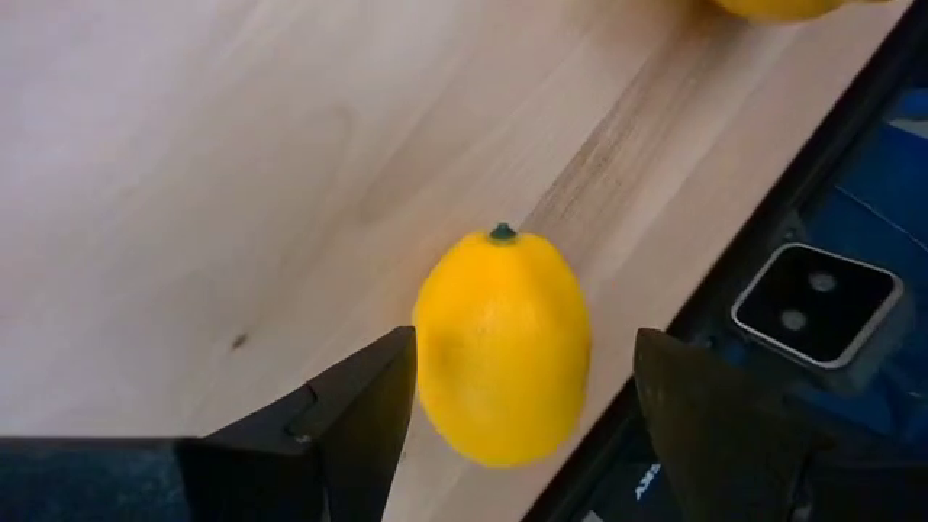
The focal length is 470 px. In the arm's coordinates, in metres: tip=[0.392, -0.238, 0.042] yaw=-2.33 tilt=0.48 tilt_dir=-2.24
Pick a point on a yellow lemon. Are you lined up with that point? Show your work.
Yellow lemon: pixel (503, 345)
Spot straight below the gripper: (504, 342)
Gap right in the image ≈ 0.000 m
Gap up in the image ≈ -0.001 m
Image right, in the arm's axes = (cos(yaw), sin(yaw)) = (cos(-2.33), sin(-2.33)) = (-0.688, -0.725)
Image up, in the arm's axes = (-sin(yaw), cos(yaw)) = (0.725, -0.688)
Move = gap right * image right + gap up * image up = 0.000 * (-0.688, -0.725) + (-0.001) * (0.725, -0.688) = (-0.001, 0.001) m
New position = tip + move = (0.392, -0.238) + (-0.001, 0.001) = (0.391, -0.237) m
Distance to move = sqrt((-0.001)^2 + 0.001^2) = 0.001 m
Lined up (within 0.02 m)? 0.001 < 0.02, so yes
